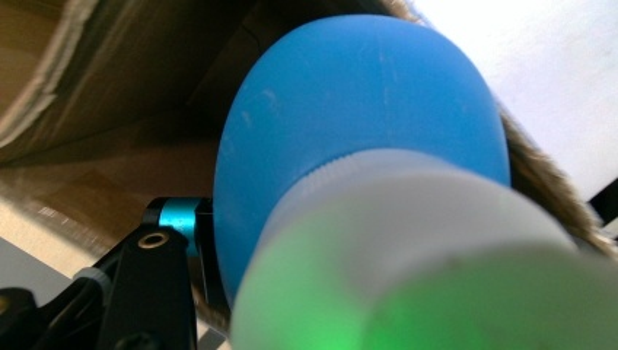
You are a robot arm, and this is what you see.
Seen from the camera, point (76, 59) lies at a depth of 0.076 meters.
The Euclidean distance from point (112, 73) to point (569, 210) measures 0.139 meters.
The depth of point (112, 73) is 0.099 meters.
